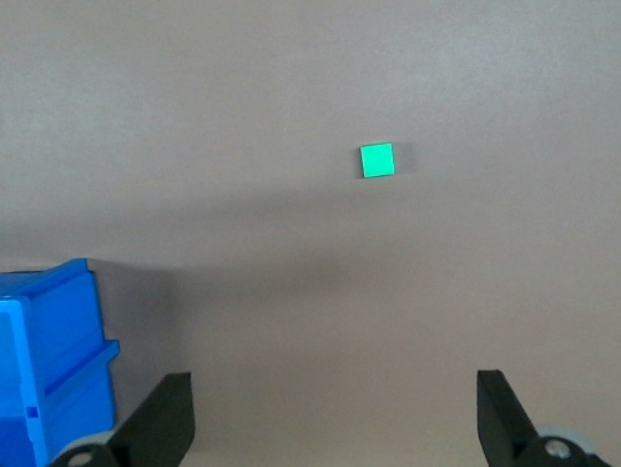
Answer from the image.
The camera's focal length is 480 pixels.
**Along the direction of approach, how far does the green cube at (377, 155) lie ahead of the tips?**
400 millimetres

**Is the green cube at (377, 155) left or right of the robot hand?**
Right

**How far should the fingers shift up or down, in the wrist frame, to be in line with the green cube at (377, 155)?**
Up by 70 millimetres

